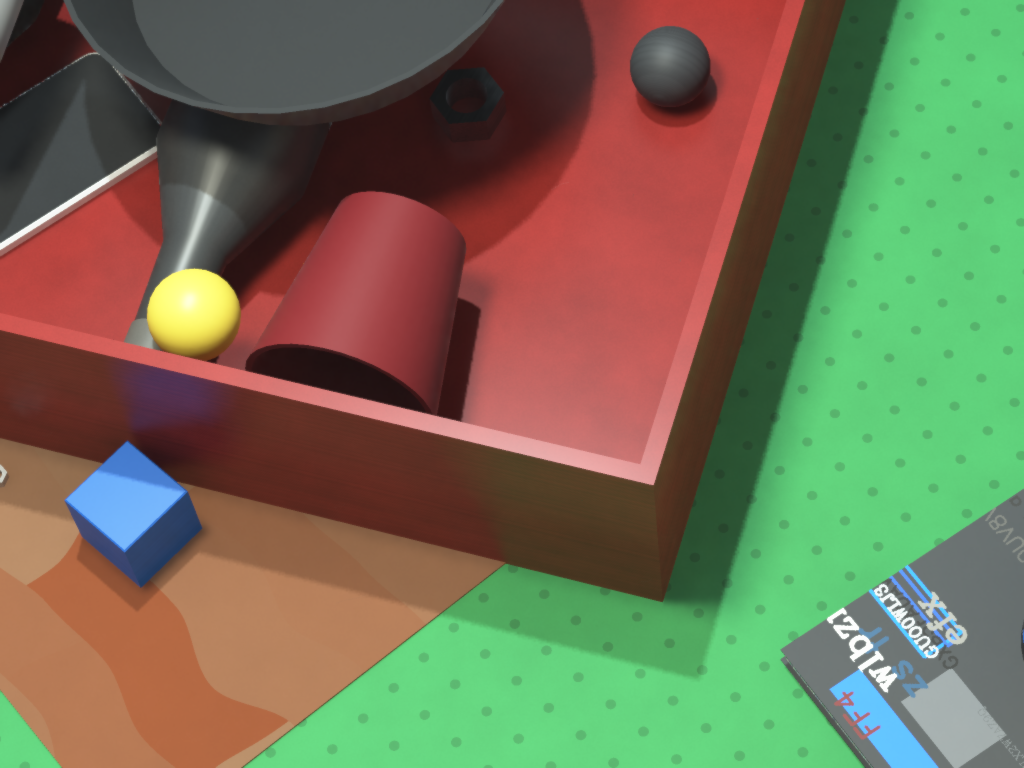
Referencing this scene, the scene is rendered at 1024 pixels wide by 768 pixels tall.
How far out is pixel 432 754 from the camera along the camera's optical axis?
4.259 feet

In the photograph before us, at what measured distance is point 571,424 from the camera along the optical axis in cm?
136.8

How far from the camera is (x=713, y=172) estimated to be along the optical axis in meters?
1.43

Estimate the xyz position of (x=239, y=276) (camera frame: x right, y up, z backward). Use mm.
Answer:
(-133, 52, -1421)

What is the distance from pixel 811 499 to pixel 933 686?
0.11m

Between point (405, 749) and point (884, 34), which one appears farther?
point (884, 34)

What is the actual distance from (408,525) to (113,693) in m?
0.15

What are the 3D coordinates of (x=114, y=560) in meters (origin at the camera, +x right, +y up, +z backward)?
(-0.183, -0.081, -1.345)

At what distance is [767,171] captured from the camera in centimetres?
133.8

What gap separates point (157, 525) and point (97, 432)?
0.193 feet

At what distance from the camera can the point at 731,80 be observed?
145.3cm

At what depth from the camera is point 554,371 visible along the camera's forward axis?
1.38 meters

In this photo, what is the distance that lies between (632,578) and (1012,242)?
0.26 meters

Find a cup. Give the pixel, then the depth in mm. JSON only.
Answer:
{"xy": [370, 305], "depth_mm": 1308}

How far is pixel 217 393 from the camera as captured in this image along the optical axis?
1.27m

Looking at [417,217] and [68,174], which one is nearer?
[417,217]

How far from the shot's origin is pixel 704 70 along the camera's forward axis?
56.10 inches

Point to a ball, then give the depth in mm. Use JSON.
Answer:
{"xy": [194, 314], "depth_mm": 1313}
